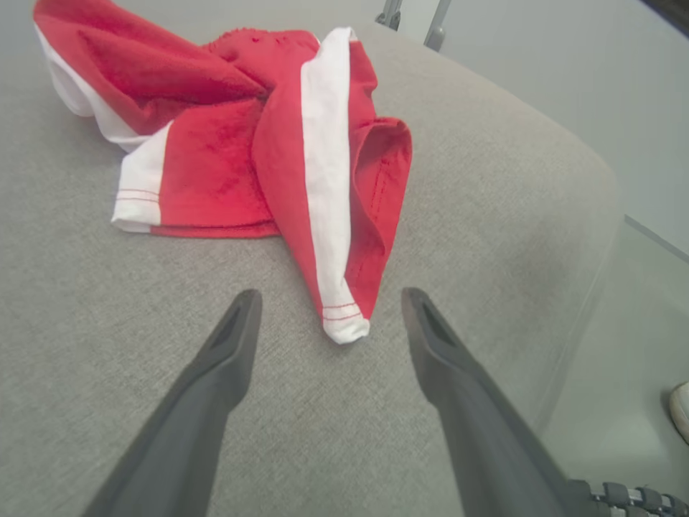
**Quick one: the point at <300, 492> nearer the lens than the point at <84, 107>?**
yes

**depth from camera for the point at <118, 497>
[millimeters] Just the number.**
49

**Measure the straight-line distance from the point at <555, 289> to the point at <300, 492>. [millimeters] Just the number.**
219

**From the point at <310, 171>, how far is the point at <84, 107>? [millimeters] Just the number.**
126

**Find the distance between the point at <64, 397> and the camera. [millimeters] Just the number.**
124

